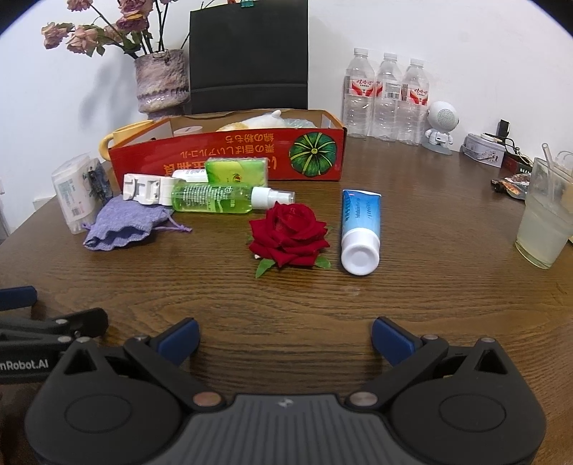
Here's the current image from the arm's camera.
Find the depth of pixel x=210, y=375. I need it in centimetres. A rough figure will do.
13 cm.
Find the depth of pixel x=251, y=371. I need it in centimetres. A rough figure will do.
14 cm.
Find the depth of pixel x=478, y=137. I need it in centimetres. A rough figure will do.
52 cm.
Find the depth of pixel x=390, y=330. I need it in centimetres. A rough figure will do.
11 cm.
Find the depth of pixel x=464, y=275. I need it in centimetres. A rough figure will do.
20 cm.
